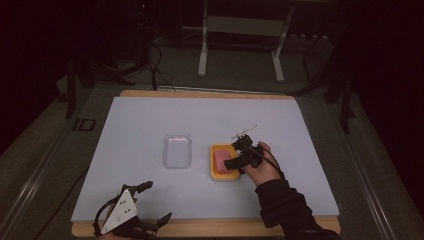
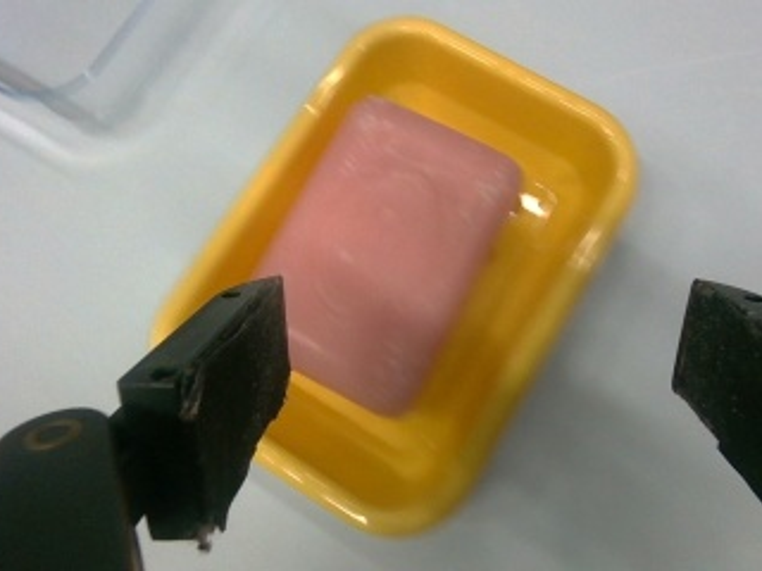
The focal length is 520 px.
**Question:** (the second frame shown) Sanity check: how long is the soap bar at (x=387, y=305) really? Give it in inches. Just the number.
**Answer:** 3.0

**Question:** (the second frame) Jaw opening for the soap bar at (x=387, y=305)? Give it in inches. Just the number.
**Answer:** 2.1

